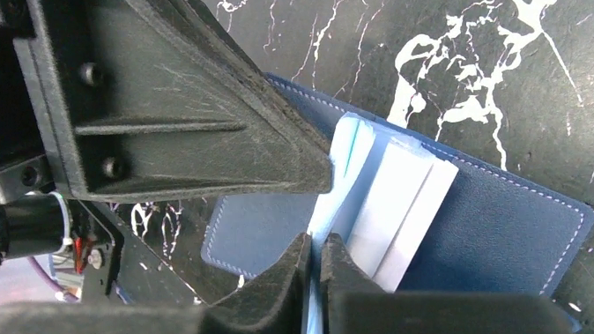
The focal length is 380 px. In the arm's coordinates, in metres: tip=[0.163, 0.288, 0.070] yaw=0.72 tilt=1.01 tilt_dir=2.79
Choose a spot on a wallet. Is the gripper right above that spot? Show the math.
Wallet: at (508, 231)
Where the gripper would land: (385, 227)
Gap right in the picture ≈ 0.060 m
Gap up in the picture ≈ 0.003 m
Picture right, in the arm's axes = (cos(yaw), sin(yaw)) = (cos(0.72), sin(0.72)) = (0.752, 0.659)
Picture up, in the arm's axes = (-sin(yaw), cos(yaw)) = (-0.659, 0.752)
Move = gap right · picture right + gap up · picture up = 0.060 · (0.752, 0.659) + 0.003 · (-0.659, 0.752) = (0.043, 0.042) m
Goal = tip + move = (0.163, 0.288) + (0.043, 0.042) = (0.206, 0.330) m
Distance to move = √(0.043² + 0.042²) = 0.060 m
Lined up (within 0.02 m)? 0.060 ≥ 0.02, so no
